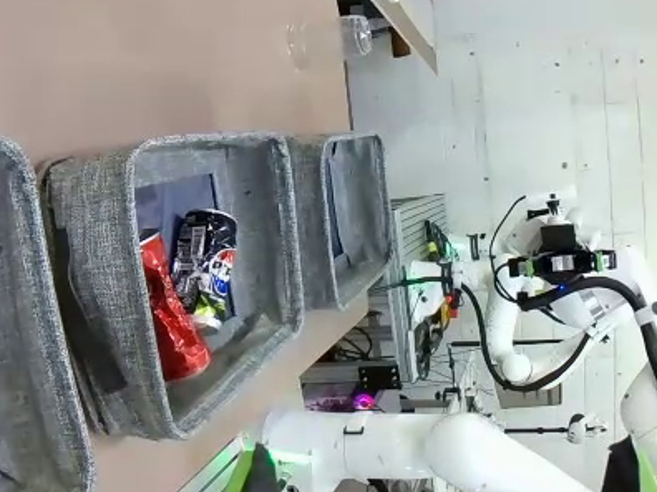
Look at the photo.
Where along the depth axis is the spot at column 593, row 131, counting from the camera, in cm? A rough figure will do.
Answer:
Looks like 323 cm.
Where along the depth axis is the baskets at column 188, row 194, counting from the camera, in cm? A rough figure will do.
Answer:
Looks like 59 cm.
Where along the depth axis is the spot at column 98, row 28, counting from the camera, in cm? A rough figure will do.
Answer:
Looks like 48 cm.
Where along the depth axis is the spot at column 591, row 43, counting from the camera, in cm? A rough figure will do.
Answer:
Looks like 316 cm.
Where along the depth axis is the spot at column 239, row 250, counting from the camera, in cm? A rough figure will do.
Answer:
Looks like 67 cm.
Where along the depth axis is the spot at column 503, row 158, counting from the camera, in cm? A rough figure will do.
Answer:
Looks like 344 cm.
